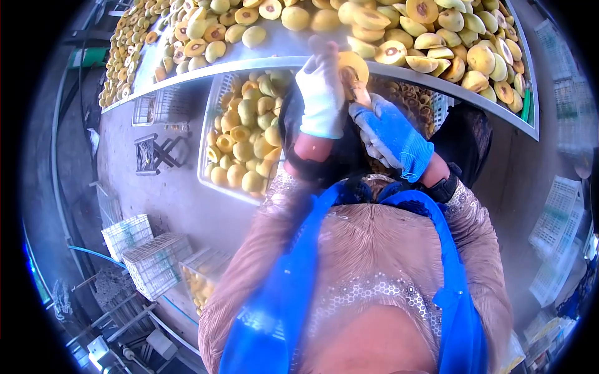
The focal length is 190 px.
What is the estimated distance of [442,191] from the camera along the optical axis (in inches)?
8.82

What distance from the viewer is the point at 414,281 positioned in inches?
6.42

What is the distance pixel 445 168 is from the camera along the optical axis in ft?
0.718

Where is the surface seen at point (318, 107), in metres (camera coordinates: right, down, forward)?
(0.003, -0.108, 0.231)

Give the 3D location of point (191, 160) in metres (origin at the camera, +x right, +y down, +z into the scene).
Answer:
(-0.756, -0.185, 0.979)

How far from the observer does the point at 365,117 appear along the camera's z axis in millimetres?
228

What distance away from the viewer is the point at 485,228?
0.710 ft

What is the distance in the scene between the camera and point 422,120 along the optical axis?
0.520 metres

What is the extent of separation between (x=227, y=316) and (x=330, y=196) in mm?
181

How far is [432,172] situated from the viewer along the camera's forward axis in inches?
8.79

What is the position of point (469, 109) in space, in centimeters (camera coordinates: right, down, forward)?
(35.6, -18.9, 30.9)

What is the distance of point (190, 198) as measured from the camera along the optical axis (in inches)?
42.80

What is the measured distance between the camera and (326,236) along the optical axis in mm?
227
